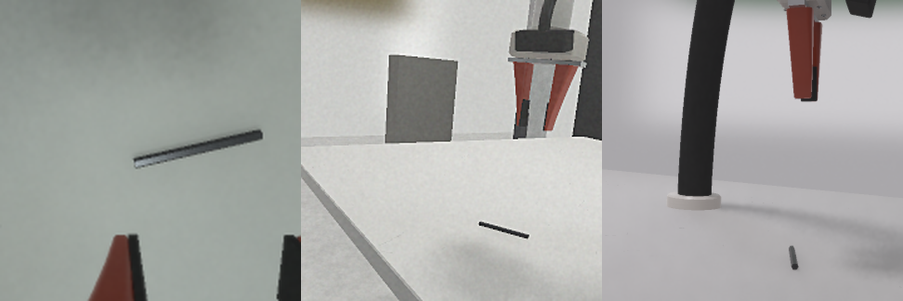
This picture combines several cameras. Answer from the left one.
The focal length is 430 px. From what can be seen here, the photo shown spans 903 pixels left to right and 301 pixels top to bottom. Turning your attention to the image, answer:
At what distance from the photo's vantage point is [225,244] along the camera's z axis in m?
0.279

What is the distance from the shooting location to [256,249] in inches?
11.11

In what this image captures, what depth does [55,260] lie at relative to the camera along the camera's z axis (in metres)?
0.270

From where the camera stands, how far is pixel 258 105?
26.4cm

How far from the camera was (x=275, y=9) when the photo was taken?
25.4 centimetres

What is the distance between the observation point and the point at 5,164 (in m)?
0.255

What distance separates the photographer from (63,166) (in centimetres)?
25.9

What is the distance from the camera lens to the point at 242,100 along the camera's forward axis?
0.262 meters
